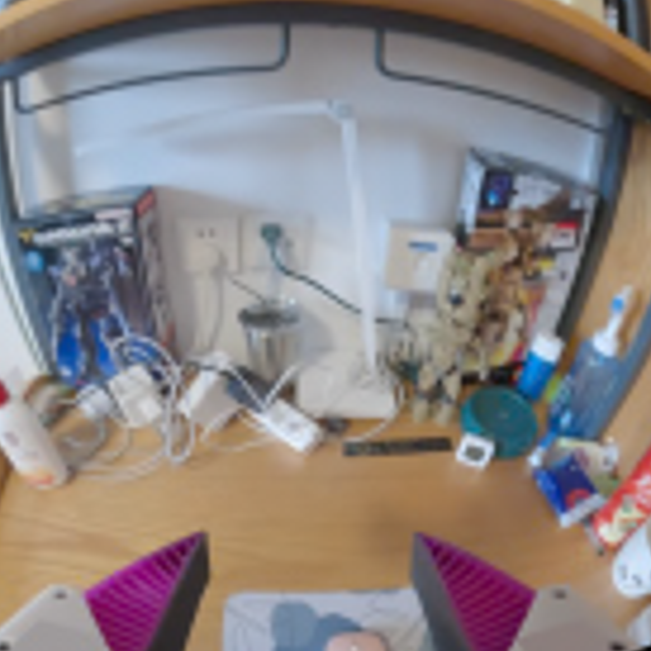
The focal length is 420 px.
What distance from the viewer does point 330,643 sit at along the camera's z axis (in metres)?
0.310

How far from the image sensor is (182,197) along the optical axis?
53.4cm

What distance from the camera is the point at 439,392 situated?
0.596 meters

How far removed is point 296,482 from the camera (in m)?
0.502

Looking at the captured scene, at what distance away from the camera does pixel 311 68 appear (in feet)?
1.488

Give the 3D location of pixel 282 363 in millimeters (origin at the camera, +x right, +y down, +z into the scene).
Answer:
(-60, 53, 586)

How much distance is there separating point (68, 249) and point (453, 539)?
614 mm

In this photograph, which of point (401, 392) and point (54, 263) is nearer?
point (54, 263)

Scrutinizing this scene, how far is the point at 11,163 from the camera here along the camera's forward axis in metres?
0.437

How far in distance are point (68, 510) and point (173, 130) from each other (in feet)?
1.700

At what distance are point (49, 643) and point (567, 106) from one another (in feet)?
2.370

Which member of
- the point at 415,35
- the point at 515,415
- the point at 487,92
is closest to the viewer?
the point at 415,35

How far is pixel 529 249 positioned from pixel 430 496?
364 millimetres

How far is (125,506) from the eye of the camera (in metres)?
0.445

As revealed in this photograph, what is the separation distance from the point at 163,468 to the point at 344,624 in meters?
0.309

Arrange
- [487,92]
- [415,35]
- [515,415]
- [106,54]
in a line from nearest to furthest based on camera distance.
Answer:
[415,35]
[487,92]
[106,54]
[515,415]

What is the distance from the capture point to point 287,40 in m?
0.329

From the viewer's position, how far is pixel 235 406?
21.93 inches

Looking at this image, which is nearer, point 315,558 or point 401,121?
point 315,558

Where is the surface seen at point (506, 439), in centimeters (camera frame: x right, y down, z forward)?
(26.3, 15.7, 54.5)

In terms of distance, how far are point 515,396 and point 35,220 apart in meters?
0.752

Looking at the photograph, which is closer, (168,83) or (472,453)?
(168,83)

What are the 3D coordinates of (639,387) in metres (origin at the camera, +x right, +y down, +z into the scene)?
(0.470, 0.073, 0.480)
